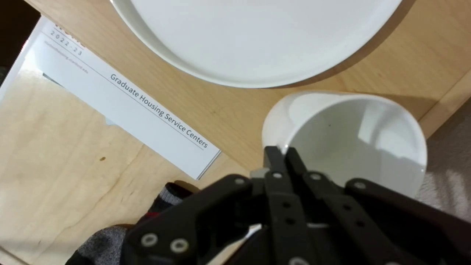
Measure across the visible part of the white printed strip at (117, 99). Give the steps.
Physical size ~ 21.6 cm
Edge pixels: (36, 38), (207, 167)
Apparent size = sqrt((207 - 36)**2 + (167 - 38)**2) = 214 px
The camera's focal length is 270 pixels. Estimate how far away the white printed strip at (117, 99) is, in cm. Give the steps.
Distance = focal length * physical size / apparent size = 270 * 21.6 / 214 = 27.3 cm
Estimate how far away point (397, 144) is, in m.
0.184
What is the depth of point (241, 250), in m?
0.085
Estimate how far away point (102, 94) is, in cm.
28.3
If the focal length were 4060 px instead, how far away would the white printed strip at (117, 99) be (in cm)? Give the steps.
Distance = focal length * physical size / apparent size = 4060 * 21.6 / 214 = 409.8 cm
